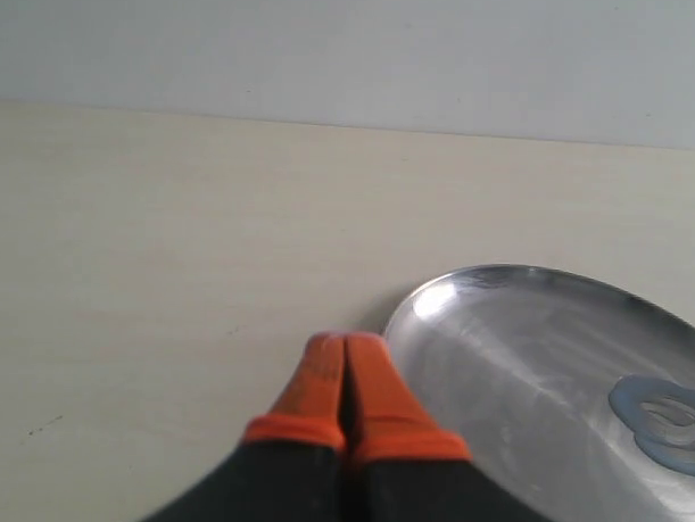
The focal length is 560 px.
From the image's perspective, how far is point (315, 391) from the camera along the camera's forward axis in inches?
3.62

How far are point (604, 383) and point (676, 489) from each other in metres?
0.08

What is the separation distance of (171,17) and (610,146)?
1.813ft

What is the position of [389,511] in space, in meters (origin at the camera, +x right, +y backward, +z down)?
(0.005, -0.063, 0.027)

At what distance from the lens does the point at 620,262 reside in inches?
19.87

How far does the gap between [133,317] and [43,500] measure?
0.425 feet

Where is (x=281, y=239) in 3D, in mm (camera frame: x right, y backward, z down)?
(-56, -473, -18)

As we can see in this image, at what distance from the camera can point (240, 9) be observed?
0.58 m

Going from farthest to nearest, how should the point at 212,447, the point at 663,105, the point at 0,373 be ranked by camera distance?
the point at 663,105
the point at 0,373
the point at 212,447

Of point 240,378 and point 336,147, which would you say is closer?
point 240,378

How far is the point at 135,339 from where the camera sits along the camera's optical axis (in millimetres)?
366

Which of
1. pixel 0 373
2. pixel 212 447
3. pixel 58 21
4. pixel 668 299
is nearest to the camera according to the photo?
pixel 212 447

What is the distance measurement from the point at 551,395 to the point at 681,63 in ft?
1.70

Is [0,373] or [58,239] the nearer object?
[0,373]

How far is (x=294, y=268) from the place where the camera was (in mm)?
443

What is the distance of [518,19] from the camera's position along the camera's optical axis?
61.8 cm

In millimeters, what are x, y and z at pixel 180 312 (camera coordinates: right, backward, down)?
(-116, -391, 35)

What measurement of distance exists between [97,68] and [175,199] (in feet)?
0.72

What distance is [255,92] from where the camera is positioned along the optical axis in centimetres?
64.0

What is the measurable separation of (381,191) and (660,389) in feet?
0.96

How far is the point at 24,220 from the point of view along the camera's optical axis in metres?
0.46

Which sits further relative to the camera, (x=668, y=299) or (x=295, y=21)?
(x=295, y=21)

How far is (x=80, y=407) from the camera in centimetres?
32.1
